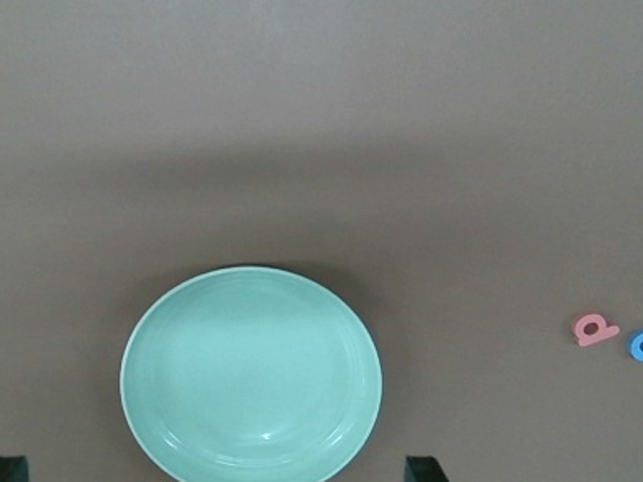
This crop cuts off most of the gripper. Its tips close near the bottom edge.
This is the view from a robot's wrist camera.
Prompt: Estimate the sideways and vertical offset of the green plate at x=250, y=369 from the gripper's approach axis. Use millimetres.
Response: right: 4, down: 77

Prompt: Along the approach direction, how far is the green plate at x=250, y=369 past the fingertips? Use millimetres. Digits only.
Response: 332

